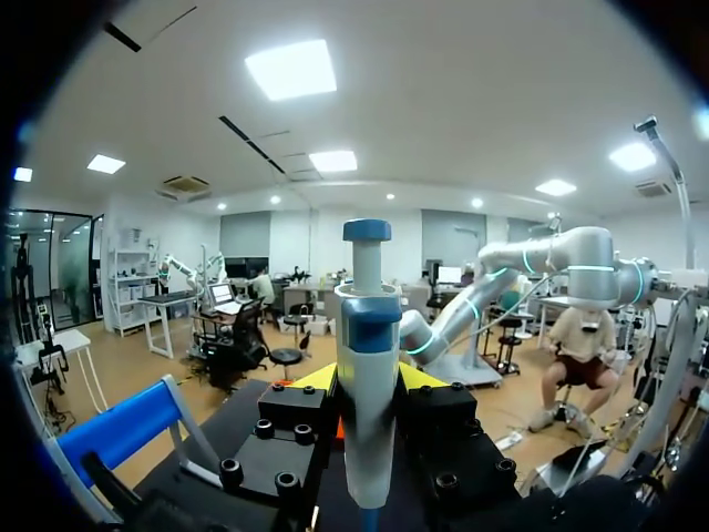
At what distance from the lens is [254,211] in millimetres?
5033

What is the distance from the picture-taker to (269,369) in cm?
238.0

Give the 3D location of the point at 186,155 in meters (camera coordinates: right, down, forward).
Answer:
(-2.295, -1.561, 2.041)

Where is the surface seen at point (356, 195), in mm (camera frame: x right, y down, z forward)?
(-195, -1597, 4388)

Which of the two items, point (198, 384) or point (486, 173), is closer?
point (198, 384)

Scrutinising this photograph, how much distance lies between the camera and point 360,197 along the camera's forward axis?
14.978 feet

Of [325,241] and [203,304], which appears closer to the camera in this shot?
[203,304]

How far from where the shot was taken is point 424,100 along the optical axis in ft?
5.175

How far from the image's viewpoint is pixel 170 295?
2.486 meters

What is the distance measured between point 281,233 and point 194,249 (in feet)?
7.630

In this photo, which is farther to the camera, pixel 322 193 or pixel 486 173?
pixel 322 193

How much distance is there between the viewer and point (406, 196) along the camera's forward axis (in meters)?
4.353

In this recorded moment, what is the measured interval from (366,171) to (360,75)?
210.7cm

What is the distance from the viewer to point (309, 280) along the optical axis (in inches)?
196.44

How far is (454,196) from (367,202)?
184.8 cm

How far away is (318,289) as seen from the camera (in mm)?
4027

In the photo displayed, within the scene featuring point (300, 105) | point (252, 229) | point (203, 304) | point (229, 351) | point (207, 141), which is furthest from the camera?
point (252, 229)

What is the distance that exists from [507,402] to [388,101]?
9.594 ft

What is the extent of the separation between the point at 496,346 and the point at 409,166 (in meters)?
3.031

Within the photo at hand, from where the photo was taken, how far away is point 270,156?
2.660 metres

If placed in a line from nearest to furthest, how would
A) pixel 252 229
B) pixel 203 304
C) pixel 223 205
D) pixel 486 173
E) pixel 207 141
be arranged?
pixel 207 141
pixel 203 304
pixel 486 173
pixel 223 205
pixel 252 229

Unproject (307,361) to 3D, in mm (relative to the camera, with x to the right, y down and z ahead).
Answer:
(-726, 1040, 2720)

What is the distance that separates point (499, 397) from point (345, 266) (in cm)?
394.5
